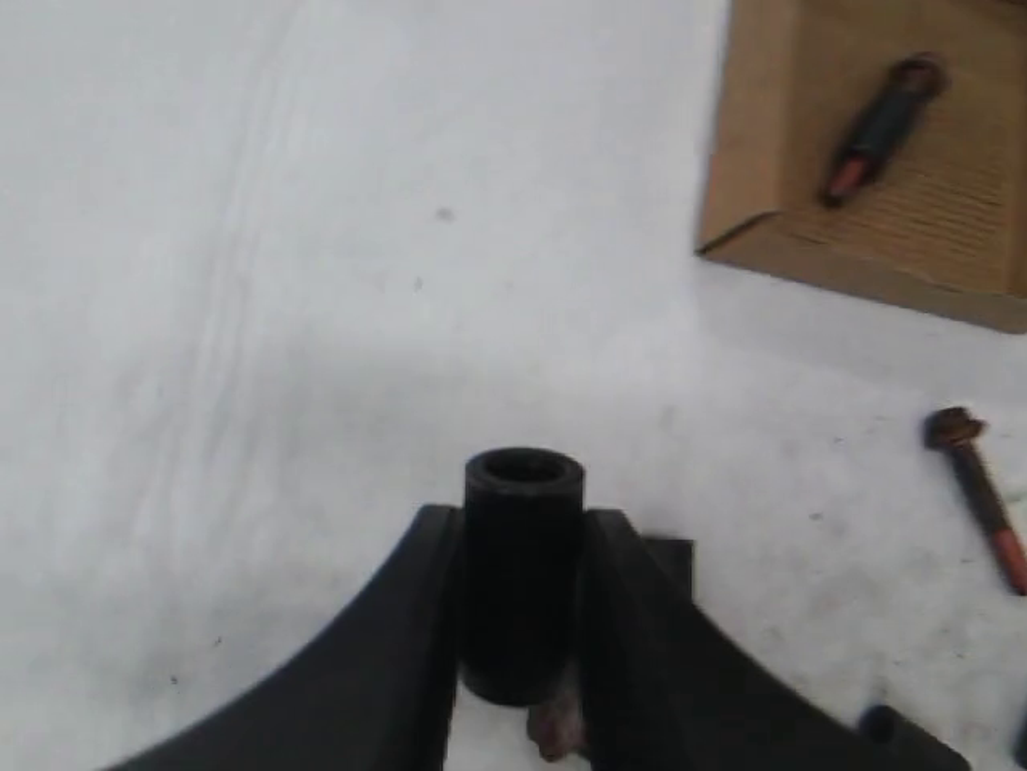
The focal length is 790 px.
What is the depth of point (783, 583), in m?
0.267
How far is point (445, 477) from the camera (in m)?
0.240
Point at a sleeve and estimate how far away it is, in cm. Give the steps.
Position in the image: (523, 490)
Edge pixels: (513, 706), (526, 449)
Size in the image = √((526 − 513)² + (706 − 449)²) = 257 px
Actual size ≈ 3.5 cm
Distance = focal length × actual size ÷ size in the image = 790 × 3.5 ÷ 257 = 10.8 cm
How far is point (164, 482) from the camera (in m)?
0.218
